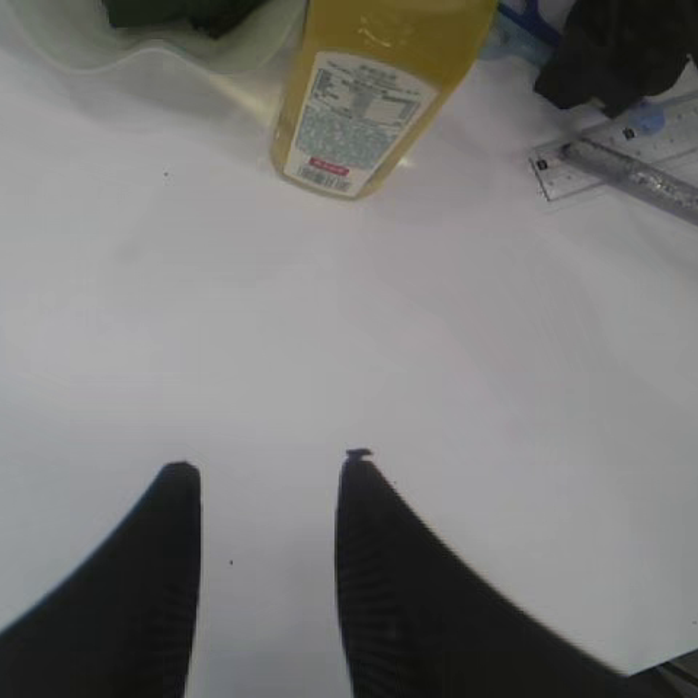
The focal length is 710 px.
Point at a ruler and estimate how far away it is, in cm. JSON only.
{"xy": [655, 134], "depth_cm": 37.7}
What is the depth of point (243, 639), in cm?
32.3
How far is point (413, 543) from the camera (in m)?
0.090
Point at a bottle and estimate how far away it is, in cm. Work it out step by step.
Location: (380, 64)
Edges: (294, 66), (442, 105)
Size in the image = sqrt((442 - 294)^2 + (105 - 66)^2) = 153 px
True size: about 5.4 cm
Depth = focal length * true size / size in the image = 710 * 5.4 / 153 = 25.1 cm
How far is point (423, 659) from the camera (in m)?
0.067
